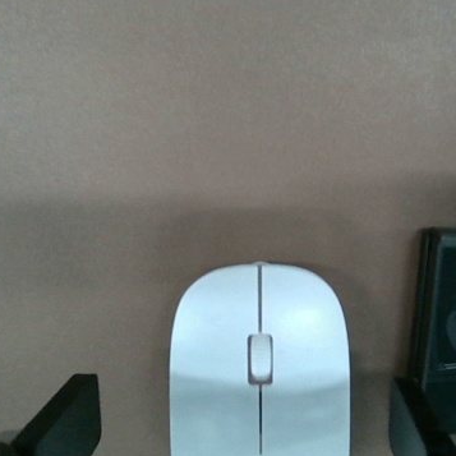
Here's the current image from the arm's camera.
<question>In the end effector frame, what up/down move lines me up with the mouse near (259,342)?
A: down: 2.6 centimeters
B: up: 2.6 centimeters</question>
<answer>B</answer>
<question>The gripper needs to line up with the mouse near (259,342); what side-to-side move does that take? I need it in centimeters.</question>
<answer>Right: 0.5 centimeters</answer>
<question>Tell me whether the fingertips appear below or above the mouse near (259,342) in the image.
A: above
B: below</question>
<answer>B</answer>
